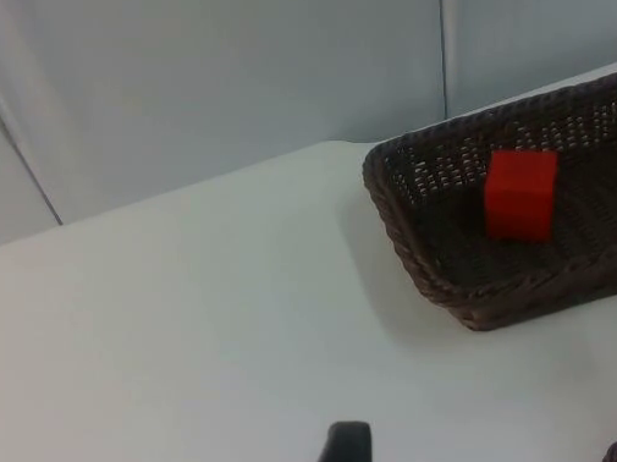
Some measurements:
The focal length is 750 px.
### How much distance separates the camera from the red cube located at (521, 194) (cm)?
55.1 cm.

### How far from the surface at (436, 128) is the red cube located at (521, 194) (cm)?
10.2 cm.

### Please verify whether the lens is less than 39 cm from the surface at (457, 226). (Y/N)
N.

